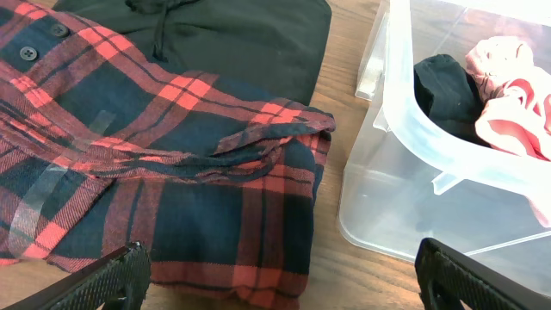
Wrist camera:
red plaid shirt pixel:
x=172, y=172
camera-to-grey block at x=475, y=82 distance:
Not in the image
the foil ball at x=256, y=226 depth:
Not in frame
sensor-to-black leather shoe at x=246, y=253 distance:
Not in view
